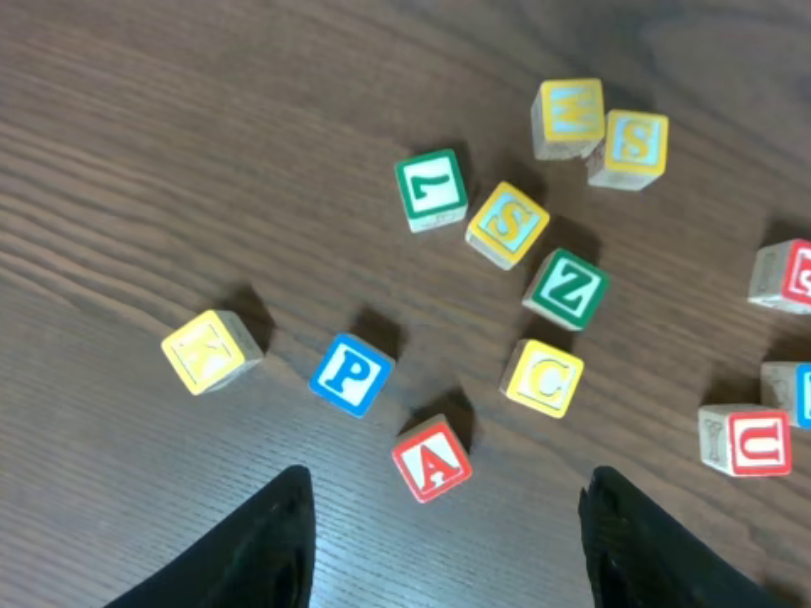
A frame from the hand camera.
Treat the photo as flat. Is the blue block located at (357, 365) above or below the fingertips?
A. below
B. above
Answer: B.
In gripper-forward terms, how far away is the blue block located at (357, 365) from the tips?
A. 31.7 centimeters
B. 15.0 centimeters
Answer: B.
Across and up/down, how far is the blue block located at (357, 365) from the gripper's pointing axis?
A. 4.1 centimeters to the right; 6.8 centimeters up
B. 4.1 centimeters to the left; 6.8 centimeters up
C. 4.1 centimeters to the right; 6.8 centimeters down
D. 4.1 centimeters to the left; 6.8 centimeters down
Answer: D.
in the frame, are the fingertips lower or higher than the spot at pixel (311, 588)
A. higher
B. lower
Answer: A.
